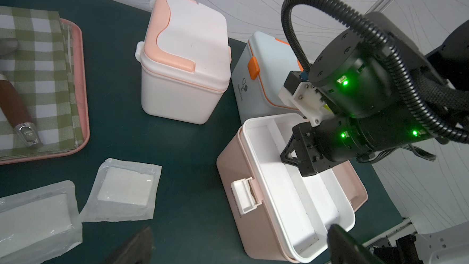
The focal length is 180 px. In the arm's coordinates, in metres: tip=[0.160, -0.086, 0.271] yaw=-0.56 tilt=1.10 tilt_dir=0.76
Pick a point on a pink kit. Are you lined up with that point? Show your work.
Pink kit: at (252, 230)
Spot straight below the gripper: (169, 254)
Error right in the image ≈ 0.124 m
Error up in the image ≈ 0.033 m
Image right, in the arm's axes = (cos(yaw), sin(yaw)) = (cos(-0.56), sin(-0.56)) = (0.847, -0.531)
Image up, in the arm's axes = (-sin(yaw), cos(yaw)) = (0.531, 0.847)
Move = error right × image right + error up × image up = 0.124 × (0.847, -0.531) + 0.033 × (0.531, 0.847) = (0.123, -0.038) m
Goal = tip + move = (0.160, -0.086) + (0.123, -0.038) = (0.283, -0.124) m
Length of the move = √(0.123² + (-0.038)²) = 0.129 m
Lined up (within 0.02 m)? 0.129 ≥ 0.02, so no
